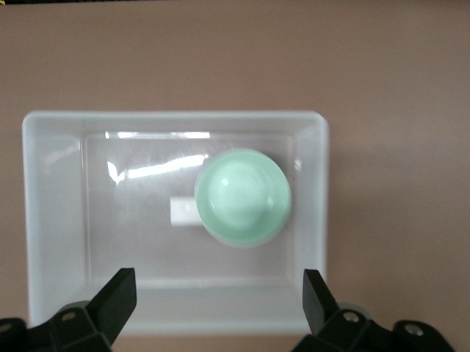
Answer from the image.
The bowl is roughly 0.129 meters across.
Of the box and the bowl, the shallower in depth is the box.
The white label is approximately 0.037 meters in width.
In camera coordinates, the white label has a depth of 0.401 meters.
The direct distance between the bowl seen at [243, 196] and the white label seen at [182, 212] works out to 0.088 meters.
